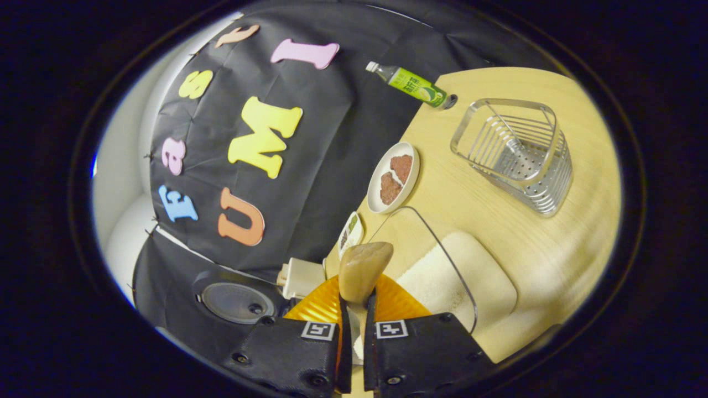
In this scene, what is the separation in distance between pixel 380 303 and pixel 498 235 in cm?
18.0

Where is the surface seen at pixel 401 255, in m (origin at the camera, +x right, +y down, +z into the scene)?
(0.093, 0.120, 0.339)

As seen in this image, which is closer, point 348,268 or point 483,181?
point 348,268

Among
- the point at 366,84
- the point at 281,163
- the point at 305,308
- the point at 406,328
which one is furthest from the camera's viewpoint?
the point at 281,163

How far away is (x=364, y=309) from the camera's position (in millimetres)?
98

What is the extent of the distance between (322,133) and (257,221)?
22.69 inches

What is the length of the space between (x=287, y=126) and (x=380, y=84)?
0.43 m

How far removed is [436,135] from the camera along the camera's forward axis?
0.38 meters

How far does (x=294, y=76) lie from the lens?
0.51 m

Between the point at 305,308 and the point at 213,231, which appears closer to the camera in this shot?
the point at 305,308

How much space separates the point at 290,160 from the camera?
712 mm

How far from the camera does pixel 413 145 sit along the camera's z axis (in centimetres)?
47.5

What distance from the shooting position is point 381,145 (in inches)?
27.38

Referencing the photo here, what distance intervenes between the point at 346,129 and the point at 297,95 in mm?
276

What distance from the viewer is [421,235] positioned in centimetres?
30.9

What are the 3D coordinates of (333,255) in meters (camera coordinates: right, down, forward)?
(-0.095, 0.250, 0.724)

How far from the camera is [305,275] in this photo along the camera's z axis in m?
0.61
